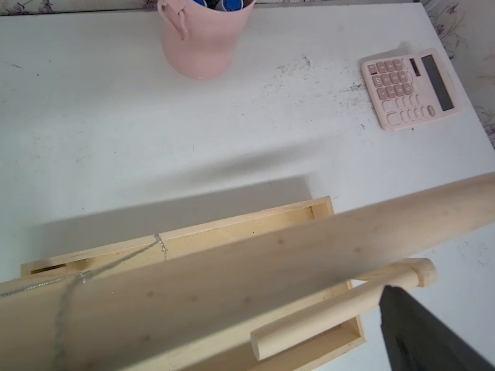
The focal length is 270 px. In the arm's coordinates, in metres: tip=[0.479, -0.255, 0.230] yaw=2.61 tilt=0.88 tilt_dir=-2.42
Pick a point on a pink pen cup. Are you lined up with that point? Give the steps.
Pink pen cup: at (200, 31)
Spot straight below the gripper: (182, 270)
Gap right in the image ≈ -0.011 m (as if seen from straight overhead; perspective puts the point's pixel right of the landing spot)
Gap up in the image ≈ 0.212 m
Image right, in the arm's axes = (cos(yaw), sin(yaw)) = (cos(2.61), sin(2.61)) = (-0.862, 0.507)
Image up, in the arm's axes = (-sin(yaw), cos(yaw)) = (-0.507, -0.862)
Move = gap right * image right + gap up * image up = -0.011 * (-0.862, 0.507) + 0.212 * (-0.507, -0.862) = (-0.098, -0.188) m
New position = tip + move = (0.479, -0.255) + (-0.098, -0.188) = (0.381, -0.443) m
Length of the move = sqrt((-0.098)^2 + (-0.188)^2) = 0.212 m
Lined up (within 0.02 m)? 0.212 >= 0.02, so no
